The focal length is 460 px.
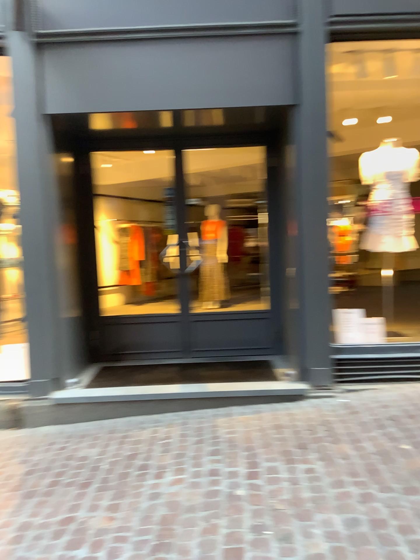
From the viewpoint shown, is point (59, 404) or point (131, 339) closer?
point (59, 404)

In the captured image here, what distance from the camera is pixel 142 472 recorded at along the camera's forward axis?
276 centimetres

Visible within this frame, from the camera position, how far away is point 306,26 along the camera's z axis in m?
3.55

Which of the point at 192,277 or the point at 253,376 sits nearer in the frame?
the point at 253,376

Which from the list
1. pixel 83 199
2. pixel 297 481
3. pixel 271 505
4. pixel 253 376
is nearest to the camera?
pixel 271 505

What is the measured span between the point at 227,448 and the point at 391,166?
2.62 metres

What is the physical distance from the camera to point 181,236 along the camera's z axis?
4664 millimetres

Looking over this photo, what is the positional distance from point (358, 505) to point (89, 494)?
142 centimetres

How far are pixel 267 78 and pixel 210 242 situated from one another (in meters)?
1.65

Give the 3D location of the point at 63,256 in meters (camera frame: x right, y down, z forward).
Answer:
(-1.23, -0.15, 3.91)

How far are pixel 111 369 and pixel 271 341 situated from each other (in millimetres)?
1619

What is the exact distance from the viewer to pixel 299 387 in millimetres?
3730

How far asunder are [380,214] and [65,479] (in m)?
3.04

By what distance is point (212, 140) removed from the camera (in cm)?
447

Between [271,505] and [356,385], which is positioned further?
[356,385]

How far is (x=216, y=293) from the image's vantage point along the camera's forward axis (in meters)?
4.74

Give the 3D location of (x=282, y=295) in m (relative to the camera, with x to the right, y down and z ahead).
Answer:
(0.74, 0.22, 4.70)

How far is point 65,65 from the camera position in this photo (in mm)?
3658

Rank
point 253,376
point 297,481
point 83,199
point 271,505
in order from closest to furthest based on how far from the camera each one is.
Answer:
point 271,505 → point 297,481 → point 253,376 → point 83,199

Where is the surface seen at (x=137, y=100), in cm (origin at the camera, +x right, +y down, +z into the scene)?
(-56, -136, 364)

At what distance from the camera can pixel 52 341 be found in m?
3.78

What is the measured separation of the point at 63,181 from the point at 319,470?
116 inches

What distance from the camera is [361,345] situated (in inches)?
152
